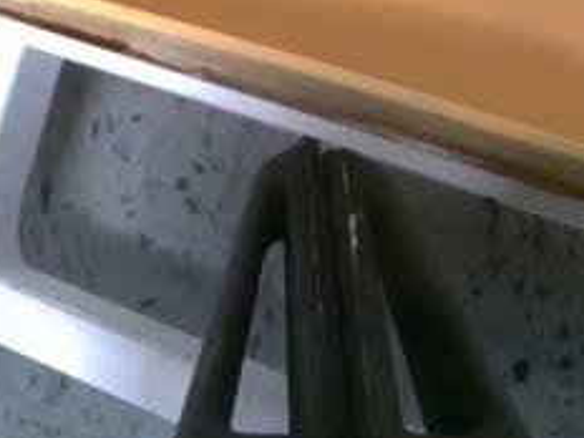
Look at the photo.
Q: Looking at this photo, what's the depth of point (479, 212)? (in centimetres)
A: 16.0 centimetres
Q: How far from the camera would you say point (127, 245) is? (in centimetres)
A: 17.5 centimetres
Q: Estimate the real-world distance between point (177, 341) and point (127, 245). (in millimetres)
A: 32 millimetres
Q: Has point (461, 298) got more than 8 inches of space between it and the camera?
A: Nope
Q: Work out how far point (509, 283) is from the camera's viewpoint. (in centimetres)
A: 15.8 centimetres
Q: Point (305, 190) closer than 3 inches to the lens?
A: Nope
